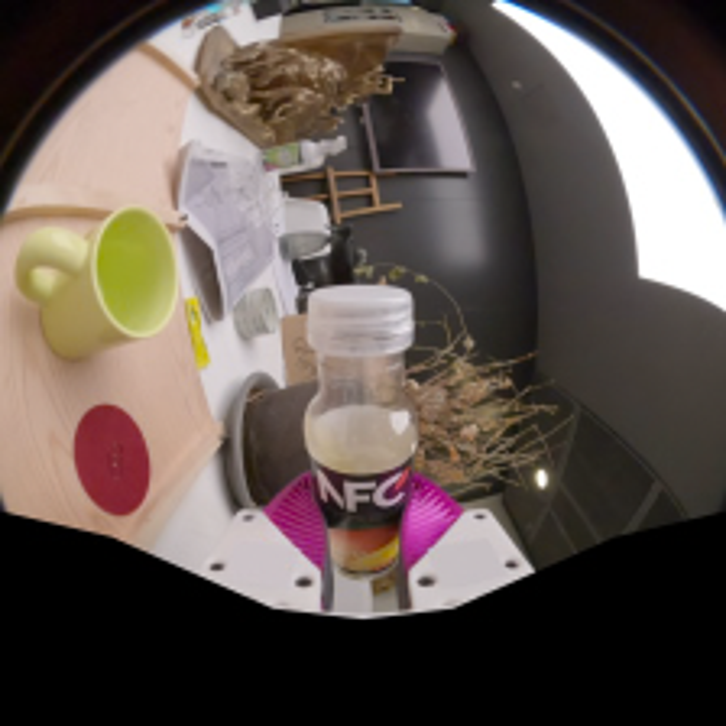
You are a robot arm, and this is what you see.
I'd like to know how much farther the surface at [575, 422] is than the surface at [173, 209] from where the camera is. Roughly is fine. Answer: About 1730 mm.
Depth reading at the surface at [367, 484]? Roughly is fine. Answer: About 97 mm.
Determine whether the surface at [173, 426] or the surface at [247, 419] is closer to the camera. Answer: The surface at [173, 426].
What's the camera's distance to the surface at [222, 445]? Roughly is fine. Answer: About 338 mm.
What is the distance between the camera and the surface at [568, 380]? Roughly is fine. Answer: About 2087 mm.
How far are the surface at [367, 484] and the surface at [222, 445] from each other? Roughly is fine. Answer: About 317 mm.
